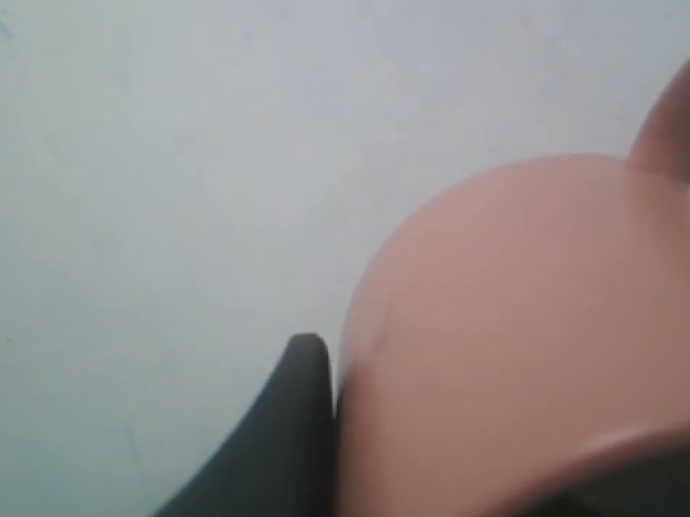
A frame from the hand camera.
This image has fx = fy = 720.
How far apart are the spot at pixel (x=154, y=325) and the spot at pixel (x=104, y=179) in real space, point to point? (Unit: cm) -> ~3.7 cm.
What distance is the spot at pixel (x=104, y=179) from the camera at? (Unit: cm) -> ~16.8 cm.
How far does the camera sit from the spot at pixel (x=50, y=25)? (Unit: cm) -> ~15.9 cm.
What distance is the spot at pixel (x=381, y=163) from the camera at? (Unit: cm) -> ~16.6 cm.
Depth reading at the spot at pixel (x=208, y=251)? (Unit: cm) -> ~17.2 cm.
